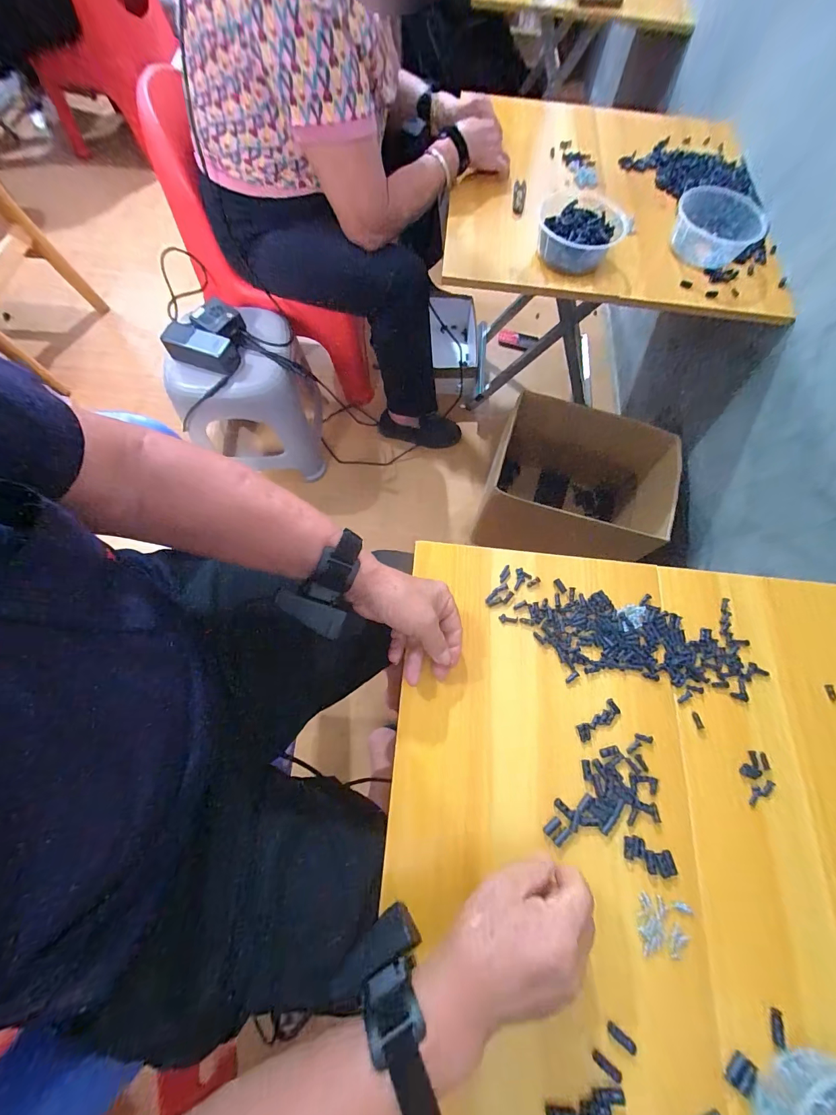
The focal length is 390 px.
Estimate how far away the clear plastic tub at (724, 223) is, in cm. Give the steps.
Edges: (673, 228), (768, 228)
Actual size ≈ 16.6 cm
Apparent size = 768 - 673 = 95 px
Distance from the camera = focal length · actual size / apparent size = 390 · 16.6 / 95 = 68.1 cm
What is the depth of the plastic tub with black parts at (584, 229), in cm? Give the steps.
Edges: (538, 228), (631, 228)
Actual size ≈ 16.1 cm
Apparent size = 631 - 538 = 93 px
Distance from the camera = focal length · actual size / apparent size = 390 · 16.1 / 93 = 67.5 cm
